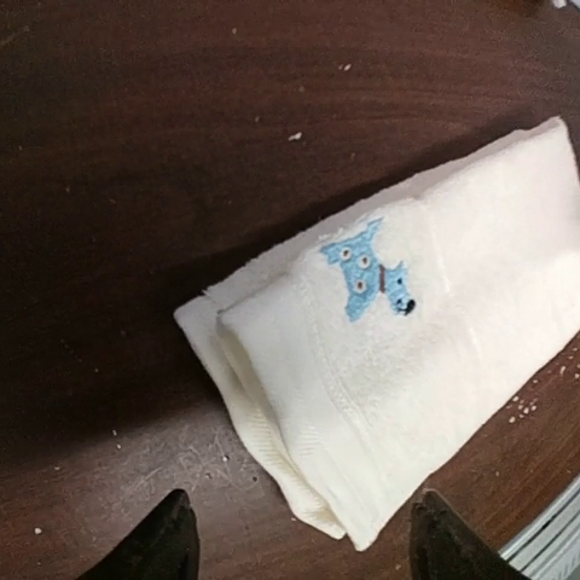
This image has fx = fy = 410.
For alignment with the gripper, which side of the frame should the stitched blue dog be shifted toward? left
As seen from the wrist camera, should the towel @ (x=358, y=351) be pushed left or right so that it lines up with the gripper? left
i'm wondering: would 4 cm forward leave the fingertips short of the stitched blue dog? yes
